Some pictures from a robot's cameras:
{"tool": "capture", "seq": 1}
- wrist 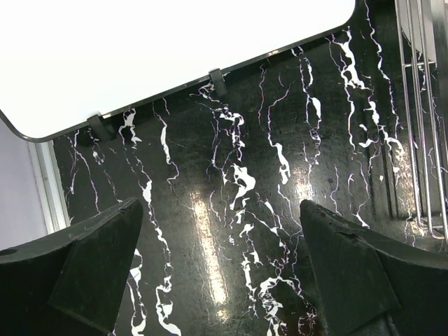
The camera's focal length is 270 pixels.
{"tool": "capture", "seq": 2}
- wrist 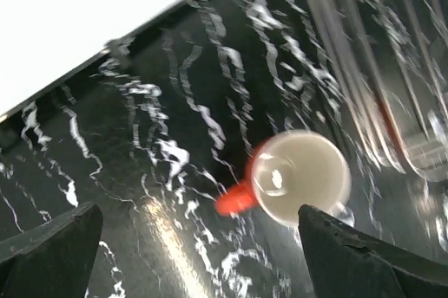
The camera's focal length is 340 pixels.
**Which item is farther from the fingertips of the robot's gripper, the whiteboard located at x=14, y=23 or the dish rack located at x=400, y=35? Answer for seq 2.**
dish rack

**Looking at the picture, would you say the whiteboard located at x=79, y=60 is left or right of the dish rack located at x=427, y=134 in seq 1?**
left

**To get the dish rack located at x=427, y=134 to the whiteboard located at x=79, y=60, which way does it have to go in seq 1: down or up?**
up

